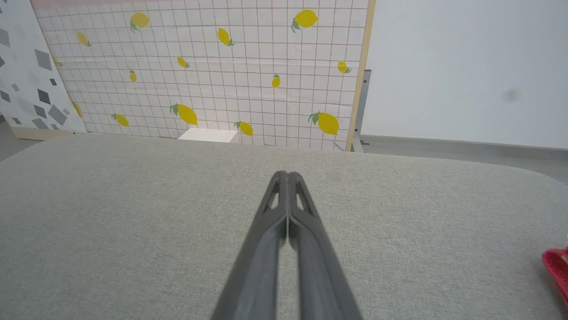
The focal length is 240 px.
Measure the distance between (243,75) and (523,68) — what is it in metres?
0.97

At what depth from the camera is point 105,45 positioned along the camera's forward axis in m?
0.82

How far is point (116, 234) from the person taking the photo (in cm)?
25.4

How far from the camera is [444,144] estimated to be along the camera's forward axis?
1.00 metres

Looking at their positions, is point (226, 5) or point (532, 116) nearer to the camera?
point (226, 5)

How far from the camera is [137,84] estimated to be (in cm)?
89.1

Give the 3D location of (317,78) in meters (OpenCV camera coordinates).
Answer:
(0.108, -0.265, 0.777)

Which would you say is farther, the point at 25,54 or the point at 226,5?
the point at 25,54

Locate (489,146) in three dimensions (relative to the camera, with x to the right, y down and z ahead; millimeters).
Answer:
(840, -53, 975)

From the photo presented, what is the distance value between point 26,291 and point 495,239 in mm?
486

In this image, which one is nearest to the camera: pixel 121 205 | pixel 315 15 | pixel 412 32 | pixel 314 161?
pixel 121 205

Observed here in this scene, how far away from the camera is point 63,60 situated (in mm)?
881

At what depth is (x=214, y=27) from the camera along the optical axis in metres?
0.74

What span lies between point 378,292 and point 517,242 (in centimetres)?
18.7

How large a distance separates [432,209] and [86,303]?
1.263ft

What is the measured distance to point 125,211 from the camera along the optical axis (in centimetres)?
28.3

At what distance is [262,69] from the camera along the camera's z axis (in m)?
0.79

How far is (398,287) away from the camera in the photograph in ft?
0.74

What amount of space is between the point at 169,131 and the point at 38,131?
0.74 m

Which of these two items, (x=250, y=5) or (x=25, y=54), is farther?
(x=25, y=54)

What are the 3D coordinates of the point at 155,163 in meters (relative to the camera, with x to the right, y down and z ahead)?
(-0.205, 0.006, 0.376)

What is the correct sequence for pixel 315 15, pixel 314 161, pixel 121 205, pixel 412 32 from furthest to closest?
pixel 412 32 → pixel 315 15 → pixel 314 161 → pixel 121 205

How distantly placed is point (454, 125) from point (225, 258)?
3.460 ft
